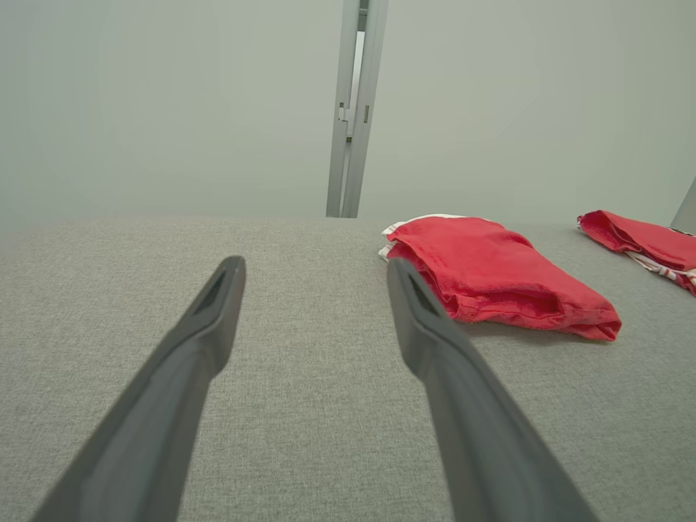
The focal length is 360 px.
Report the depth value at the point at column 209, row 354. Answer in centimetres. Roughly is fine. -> 8
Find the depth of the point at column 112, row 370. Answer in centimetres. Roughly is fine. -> 23
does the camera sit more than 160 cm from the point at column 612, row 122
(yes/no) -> No.
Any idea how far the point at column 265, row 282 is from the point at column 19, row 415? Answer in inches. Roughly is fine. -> 8
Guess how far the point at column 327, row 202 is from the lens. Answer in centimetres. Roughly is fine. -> 84
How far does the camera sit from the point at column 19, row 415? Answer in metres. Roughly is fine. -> 0.20
